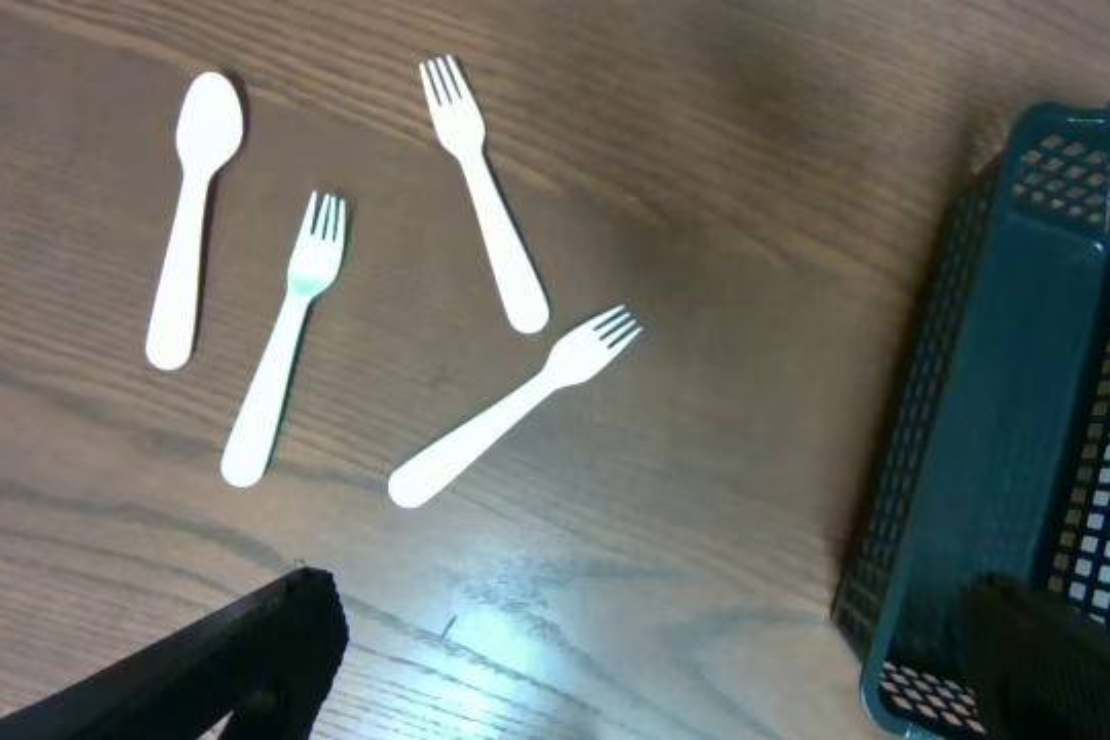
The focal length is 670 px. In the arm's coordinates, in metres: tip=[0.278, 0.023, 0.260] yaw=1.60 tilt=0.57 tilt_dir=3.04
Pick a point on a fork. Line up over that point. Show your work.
Fork: pixel (590, 346)
Where the gripper would land: (601, 487)
Offset right in the image ≈ -0.007 m
Offset up in the image ≈ 0.077 m
Image right, in the arm's axes = (cos(yaw), sin(yaw)) = (cos(1.60), sin(1.60)) = (-0.029, 1.000)
Image up, in the arm's axes = (-sin(yaw), cos(yaw)) = (-1.000, -0.029)
Move = offset right × image right + offset up × image up = -0.007 × (-0.029, 1.000) + 0.077 × (-1.000, -0.029) = (-0.077, -0.009) m
Target = tip + move = (0.278, 0.023) + (-0.077, -0.009) = (0.201, 0.014) m
Distance to move = √((-0.077)² + (-0.009)²) = 0.078 m
Lined up already (within 0.02 m)? 0.078 ≥ 0.02, so no
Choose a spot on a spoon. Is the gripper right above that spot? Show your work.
Spoon: pixel (212, 126)
Where the gripper would land: (601, 487)
Offset right in the image ≈ -0.216 m
Offset up in the image ≈ 0.195 m
Image right, in the arm's axes = (cos(yaw), sin(yaw)) = (cos(1.60), sin(1.60)) = (-0.029, 1.000)
Image up, in the arm's axes = (-sin(yaw), cos(yaw)) = (-1.000, -0.029)
Move = offset right × image right + offset up × image up = -0.216 × (-0.029, 1.000) + 0.195 × (-1.000, -0.029) = (-0.189, -0.222) m
Target = tip + move = (0.278, 0.023) + (-0.189, -0.222) = (0.089, -0.199) m
Distance to move = √((-0.189)² + (-0.222)²) = 0.292 m
Lined up (within 0.02 m)? 0.292 ≥ 0.02, so no
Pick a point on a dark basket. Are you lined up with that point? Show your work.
Dark basket: pixel (1043, 475)
Where the gripper would land: (601, 487)
Offset right in the image ≈ 0.252 m
Offset up in the image ≈ 0.008 m
Image right, in the arm's axes = (cos(yaw), sin(yaw)) = (cos(1.60), sin(1.60)) = (-0.029, 1.000)
Image up, in the arm's axes = (-sin(yaw), cos(yaw)) = (-1.000, -0.029)
Move = offset right × image right + offset up × image up = 0.252 × (-0.029, 1.000) + 0.008 × (-1.000, -0.029) = (-0.015, 0.252) m
Target = tip + move = (0.278, 0.023) + (-0.015, 0.252) = (0.263, 0.275) m
Distance to move = √((-0.015)² + 0.252²) = 0.252 m
Lined up (within 0.02 m)? 0.252 ≥ 0.02, so no
